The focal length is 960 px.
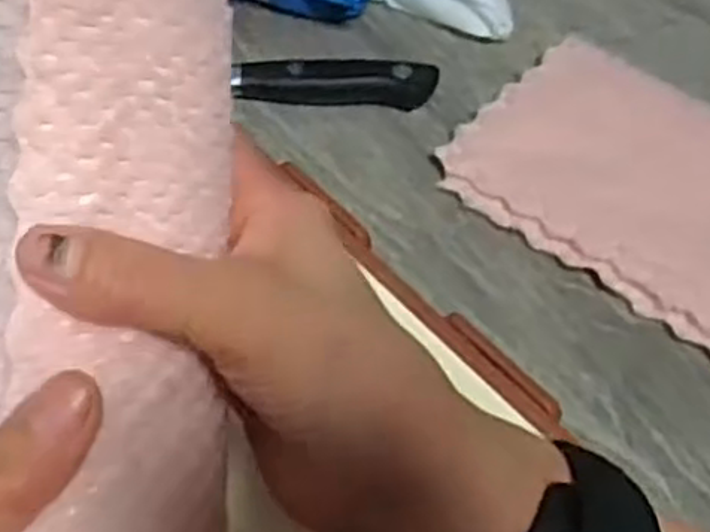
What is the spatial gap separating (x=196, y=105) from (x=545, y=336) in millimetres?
192

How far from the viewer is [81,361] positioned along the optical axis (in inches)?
8.98

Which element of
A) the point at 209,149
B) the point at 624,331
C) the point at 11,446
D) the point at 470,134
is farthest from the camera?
the point at 470,134

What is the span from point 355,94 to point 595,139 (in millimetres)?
110

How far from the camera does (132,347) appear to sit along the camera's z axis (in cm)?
23.2

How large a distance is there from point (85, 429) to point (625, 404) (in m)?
0.225

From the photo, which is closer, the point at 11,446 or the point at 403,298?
the point at 11,446

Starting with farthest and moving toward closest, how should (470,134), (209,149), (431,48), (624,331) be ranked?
(431,48) > (470,134) > (624,331) > (209,149)

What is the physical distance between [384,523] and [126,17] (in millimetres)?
143

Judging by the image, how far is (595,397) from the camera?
376 mm

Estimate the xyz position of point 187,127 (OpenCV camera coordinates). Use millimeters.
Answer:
(-44, -37, 249)

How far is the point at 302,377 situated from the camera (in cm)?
22.3

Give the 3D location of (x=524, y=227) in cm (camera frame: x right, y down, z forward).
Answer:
(7.0, -1.7, 41.2)

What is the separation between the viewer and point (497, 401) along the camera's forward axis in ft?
1.143

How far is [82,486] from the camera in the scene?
0.735ft

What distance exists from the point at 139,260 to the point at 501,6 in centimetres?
31.1

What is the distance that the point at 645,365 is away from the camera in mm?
383

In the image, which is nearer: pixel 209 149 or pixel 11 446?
pixel 11 446

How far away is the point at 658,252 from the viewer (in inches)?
15.81

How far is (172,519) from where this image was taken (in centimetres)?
23.6

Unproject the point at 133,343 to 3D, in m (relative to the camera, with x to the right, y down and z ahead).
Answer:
(-0.054, 0.019, 0.233)

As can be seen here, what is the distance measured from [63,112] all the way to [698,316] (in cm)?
26.3

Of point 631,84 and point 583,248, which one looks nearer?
point 583,248
